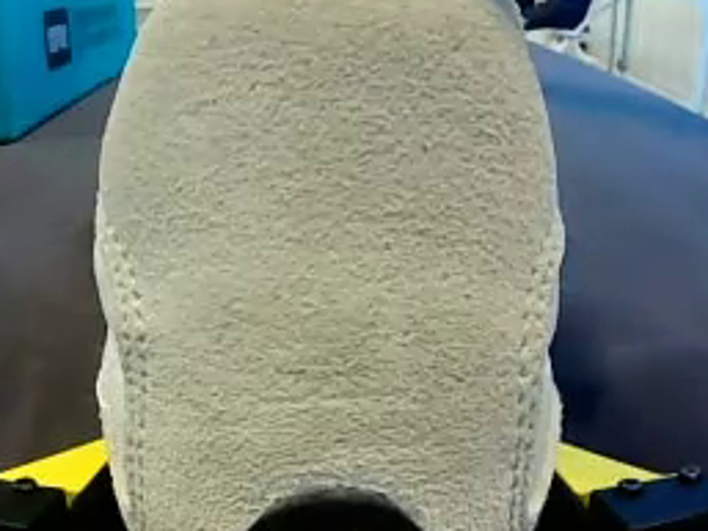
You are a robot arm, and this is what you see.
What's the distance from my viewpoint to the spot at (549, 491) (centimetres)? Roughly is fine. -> 8 centimetres
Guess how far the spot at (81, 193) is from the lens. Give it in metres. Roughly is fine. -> 0.31 metres
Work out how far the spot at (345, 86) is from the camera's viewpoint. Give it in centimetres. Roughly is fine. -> 6 centimetres
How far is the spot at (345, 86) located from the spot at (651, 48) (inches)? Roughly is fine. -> 172 inches
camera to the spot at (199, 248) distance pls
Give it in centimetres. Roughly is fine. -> 6 centimetres
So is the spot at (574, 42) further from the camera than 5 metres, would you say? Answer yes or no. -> no
